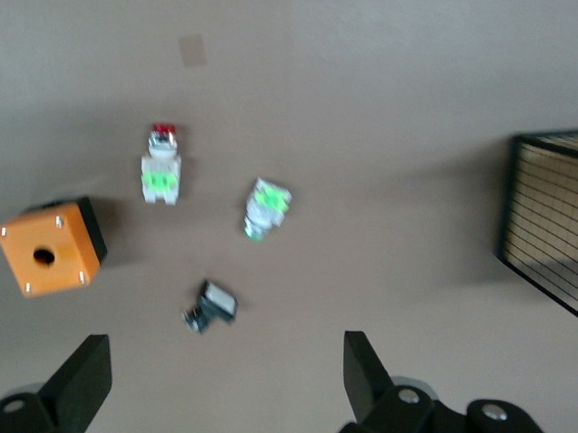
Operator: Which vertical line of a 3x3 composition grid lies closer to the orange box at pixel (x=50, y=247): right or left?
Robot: left
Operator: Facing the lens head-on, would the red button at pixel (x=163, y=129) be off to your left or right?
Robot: right
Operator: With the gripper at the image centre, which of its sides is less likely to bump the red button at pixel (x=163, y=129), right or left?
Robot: right
